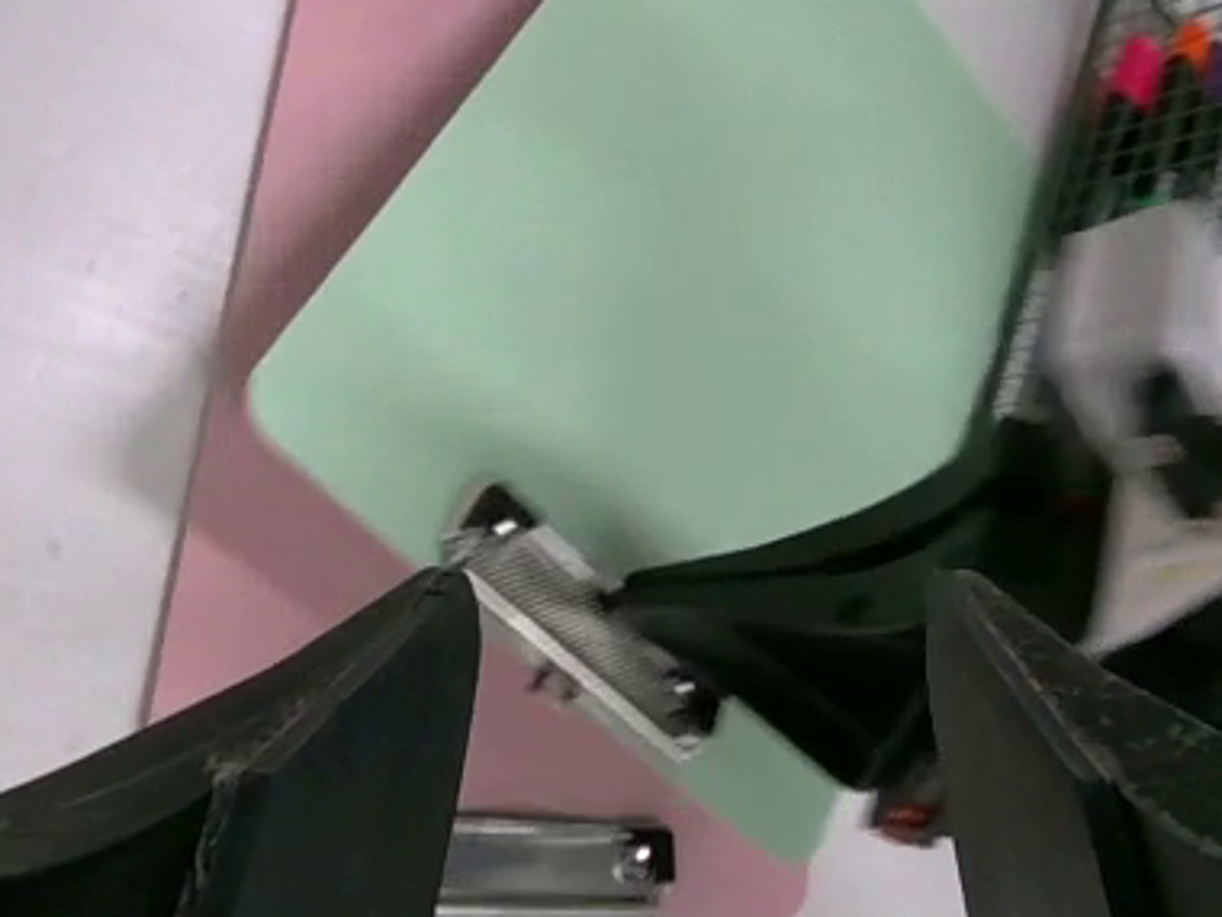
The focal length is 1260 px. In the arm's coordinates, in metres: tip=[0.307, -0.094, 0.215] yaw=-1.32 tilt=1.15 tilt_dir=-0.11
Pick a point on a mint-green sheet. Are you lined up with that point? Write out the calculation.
Mint-green sheet: pixel (680, 291)
Spot straight below the gripper: (208, 611)
Error right in the picture ≈ 0.136 m
Error up in the picture ≈ 0.101 m
Picture right, in the arm's axes = (cos(yaw), sin(yaw)) = (cos(-1.32), sin(-1.32)) = (0.248, -0.969)
Picture up, in the arm's axes = (-sin(yaw), cos(yaw)) = (0.969, 0.248)
Move = error right × picture right + error up × picture up = 0.136 × (0.248, -0.969) + 0.101 × (0.969, 0.248) = (0.132, -0.107) m
New position = tip + move = (0.307, -0.094) + (0.132, -0.107) = (0.439, -0.201) m
Length of the move = √(0.132² + (-0.107)²) = 0.170 m
Lined up (within 0.02 m)? 0.170 ≥ 0.02, so no
